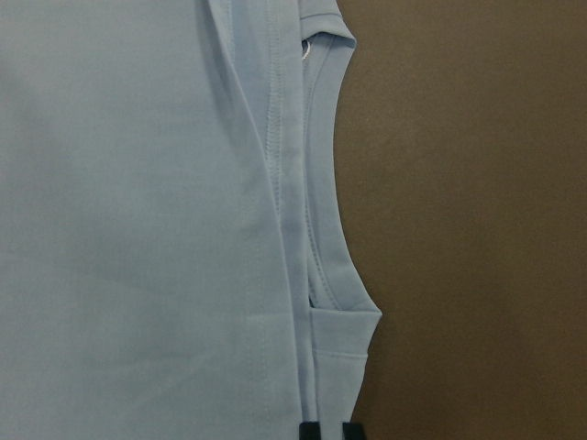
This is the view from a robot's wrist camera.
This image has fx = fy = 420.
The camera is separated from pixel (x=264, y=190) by 0.212 m.
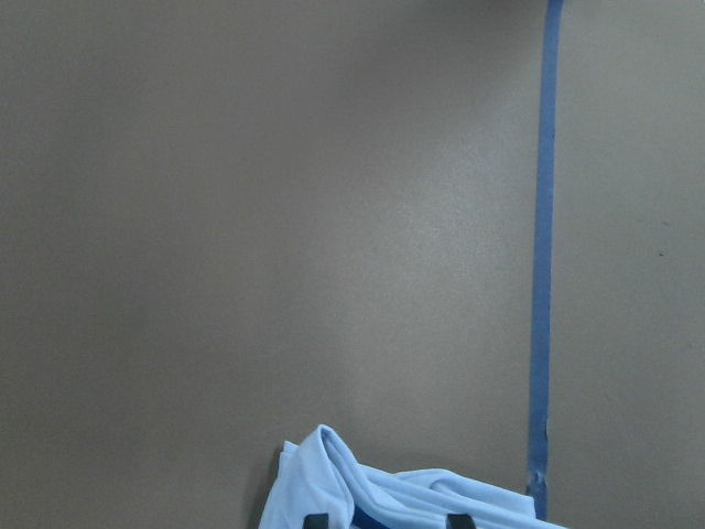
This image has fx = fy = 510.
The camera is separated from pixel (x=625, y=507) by 0.230 m.
